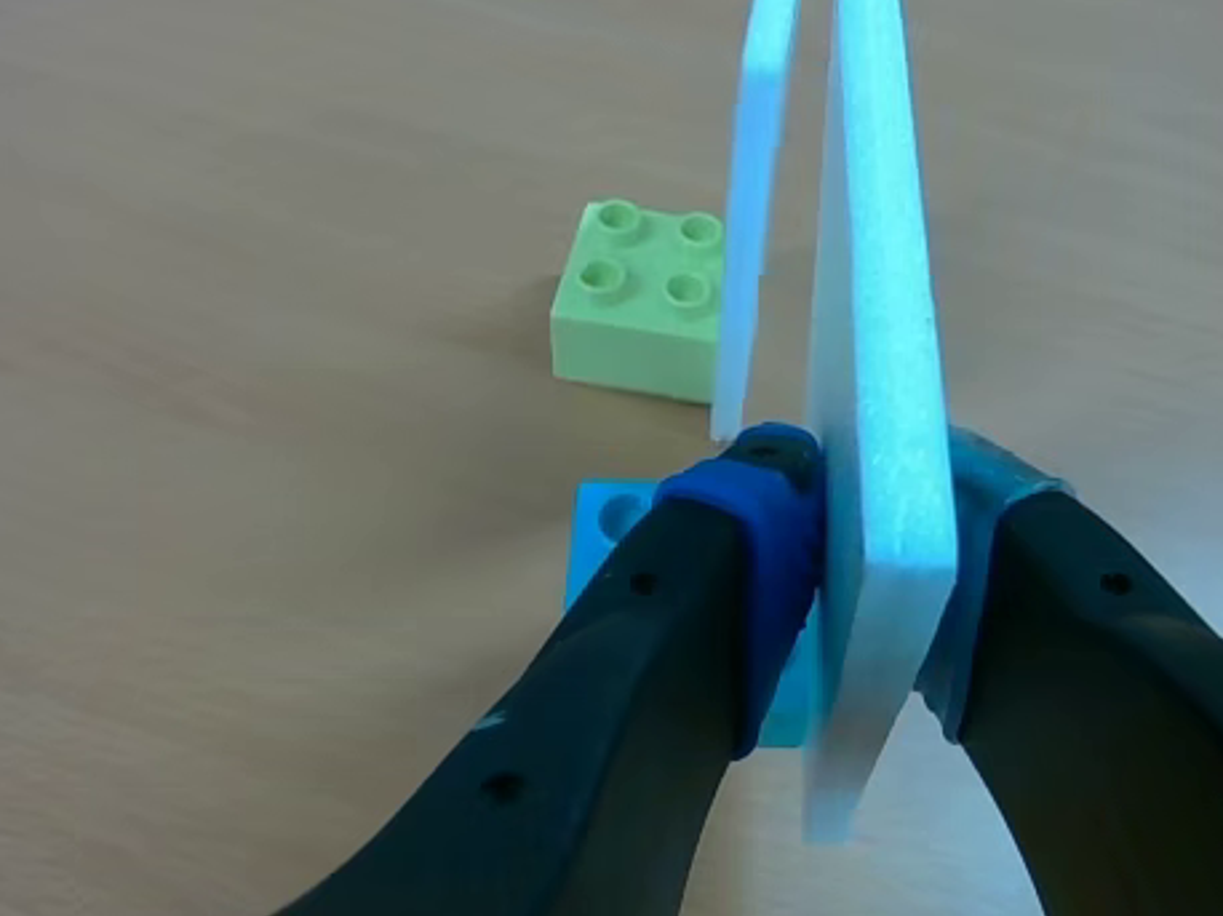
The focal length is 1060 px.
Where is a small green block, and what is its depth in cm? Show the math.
Location: (636, 303)
Edges: (626, 388), (654, 211)
Apparent size = √((654 − 626)² + (388 − 211)²) = 179 px
Actual size ≈ 3.3 cm
Distance from the camera = focal length × actual size ÷ apparent size = 1060 × 3.3 ÷ 179 = 19.5 cm
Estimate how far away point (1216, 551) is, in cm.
20.3
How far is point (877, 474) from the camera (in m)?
0.084
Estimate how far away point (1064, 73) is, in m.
0.282
